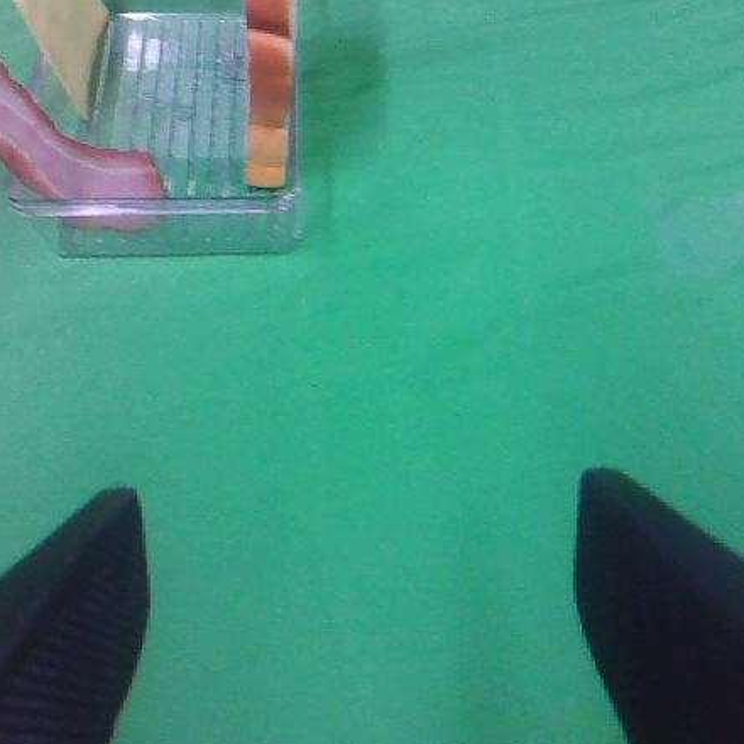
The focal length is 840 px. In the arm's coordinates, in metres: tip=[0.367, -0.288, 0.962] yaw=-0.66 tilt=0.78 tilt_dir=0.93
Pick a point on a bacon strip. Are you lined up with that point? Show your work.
Bacon strip: at (44, 146)
Where the gripper would land, going straight down: (346, 638)
Offset right in the image ≈ -0.142 m
Offset up in the image ≈ 0.217 m
Image right, in the arm's axes = (cos(yaw), sin(yaw)) = (cos(-0.66), sin(-0.66)) = (0.790, -0.613)
Image up, in the arm's axes = (-sin(yaw), cos(yaw)) = (0.613, 0.790)
Move = offset right · image right + offset up · image up = -0.142 · (0.790, -0.613) + 0.217 · (0.613, 0.790) = (0.021, 0.258) m
Goal = tip + move = (0.367, -0.288) + (0.021, 0.258) = (0.388, -0.030) m
Length of the move = √(0.021² + 0.258²) = 0.259 m
Lined up (within 0.02 m)? 0.259 ≥ 0.02, so no
